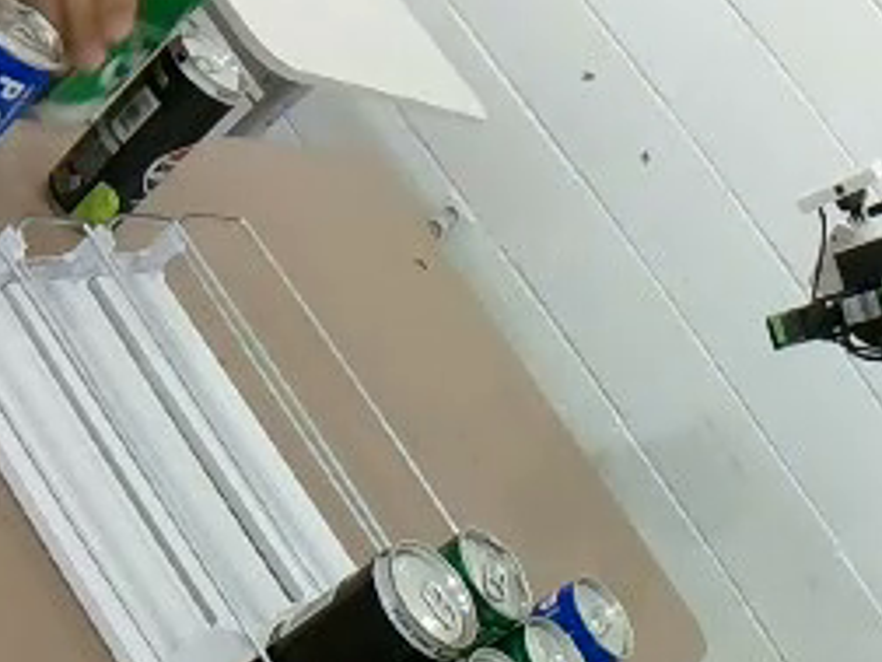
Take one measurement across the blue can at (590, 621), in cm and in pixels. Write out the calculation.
Real span: about 4.9 cm
Edge pixels: (560, 589), (623, 656)
Span in the image = sqrt((623 - 560)^2 + (656 - 589)^2) = 92 px
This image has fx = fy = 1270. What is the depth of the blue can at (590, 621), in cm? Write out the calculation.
Distance = focal length * real span / span in the image = 1270 * 4.9 / 92 = 67.6 cm
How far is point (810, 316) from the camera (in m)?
0.943
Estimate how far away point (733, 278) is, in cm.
206.4
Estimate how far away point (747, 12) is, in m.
1.966
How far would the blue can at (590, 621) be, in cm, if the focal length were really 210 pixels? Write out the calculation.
Distance = focal length * real span / span in the image = 210 * 4.9 / 92 = 11.2 cm
